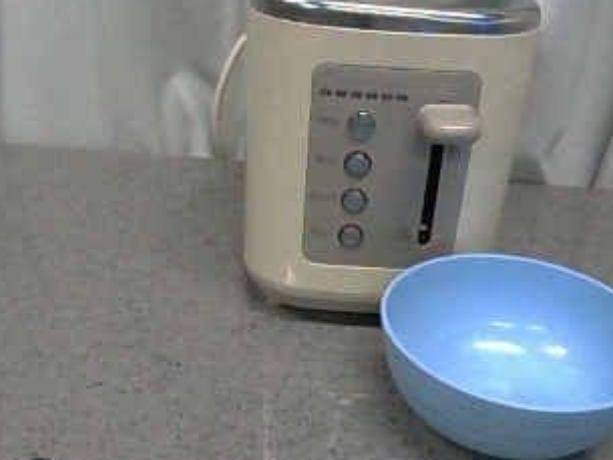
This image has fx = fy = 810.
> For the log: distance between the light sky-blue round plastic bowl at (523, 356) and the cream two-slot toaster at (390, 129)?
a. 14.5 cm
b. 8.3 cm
a.
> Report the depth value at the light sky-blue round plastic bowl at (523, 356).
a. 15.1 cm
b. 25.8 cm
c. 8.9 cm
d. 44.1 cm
d.
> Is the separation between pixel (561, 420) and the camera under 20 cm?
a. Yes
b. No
b.
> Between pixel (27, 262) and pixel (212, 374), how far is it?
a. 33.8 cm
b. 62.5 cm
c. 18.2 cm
c.
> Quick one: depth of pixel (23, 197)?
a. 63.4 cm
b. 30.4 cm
a.
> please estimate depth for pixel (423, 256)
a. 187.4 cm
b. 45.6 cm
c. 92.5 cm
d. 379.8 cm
b.
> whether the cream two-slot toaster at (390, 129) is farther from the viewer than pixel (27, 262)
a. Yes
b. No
b.
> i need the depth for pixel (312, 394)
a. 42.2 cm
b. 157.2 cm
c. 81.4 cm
a.
